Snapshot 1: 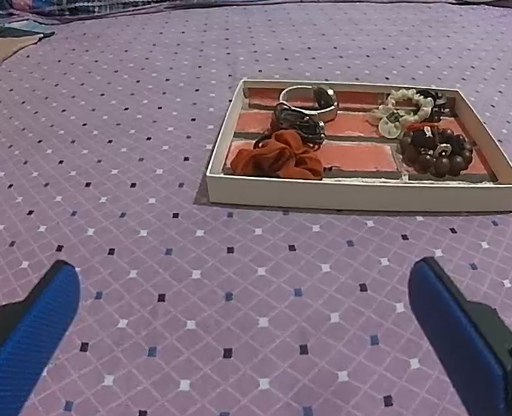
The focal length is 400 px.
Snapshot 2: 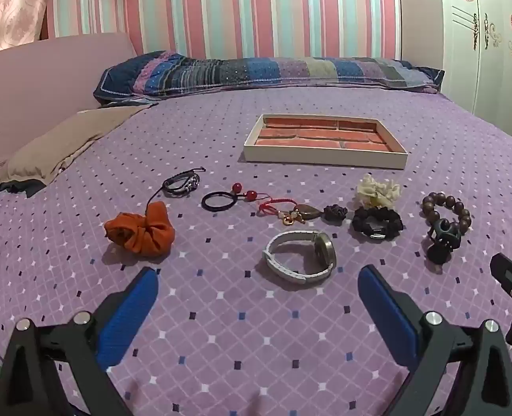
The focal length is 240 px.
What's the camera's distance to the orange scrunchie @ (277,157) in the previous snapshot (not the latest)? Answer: Approx. 38.4 centimetres
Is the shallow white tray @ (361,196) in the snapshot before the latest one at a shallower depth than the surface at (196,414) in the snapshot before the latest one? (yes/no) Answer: No
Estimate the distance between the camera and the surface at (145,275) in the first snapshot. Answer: Approx. 33.0 centimetres
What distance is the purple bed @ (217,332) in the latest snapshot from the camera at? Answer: Approx. 21.6 centimetres
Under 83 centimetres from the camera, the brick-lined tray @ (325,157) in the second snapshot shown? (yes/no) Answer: Yes
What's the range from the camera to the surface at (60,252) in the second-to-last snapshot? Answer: Approx. 34.4 centimetres
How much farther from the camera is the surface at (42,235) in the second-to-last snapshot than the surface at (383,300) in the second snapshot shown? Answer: 27.6 centimetres
